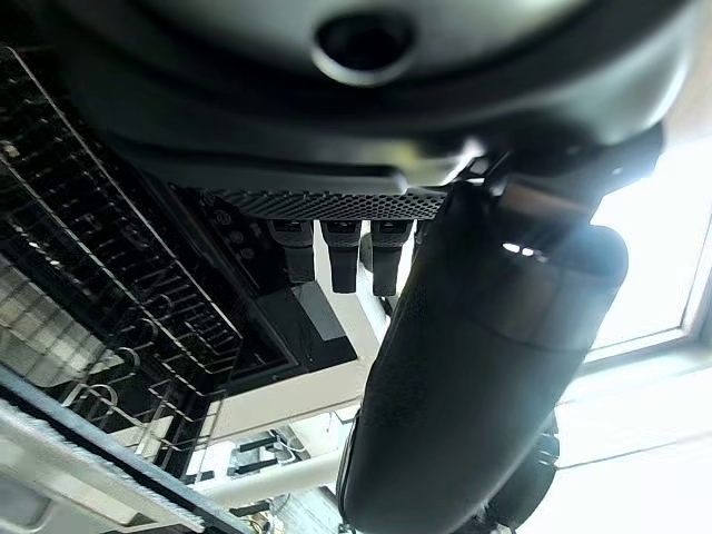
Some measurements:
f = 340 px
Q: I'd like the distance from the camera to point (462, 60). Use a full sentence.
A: Relative to the camera, point (462, 60) sits at a depth of 1.8 inches.
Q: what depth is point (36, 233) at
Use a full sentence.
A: From the lens, point (36, 233) is about 17.0 inches away.
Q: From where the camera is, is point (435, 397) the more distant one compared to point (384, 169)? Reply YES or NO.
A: YES
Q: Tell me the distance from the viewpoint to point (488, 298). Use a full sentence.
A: Point (488, 298) is at a depth of 2.6 inches.
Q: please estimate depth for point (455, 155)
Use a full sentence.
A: From where the picture was taken, point (455, 155) is about 2.3 inches away.
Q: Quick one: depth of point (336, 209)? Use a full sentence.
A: The picture puts point (336, 209) at a depth of 4.1 inches.
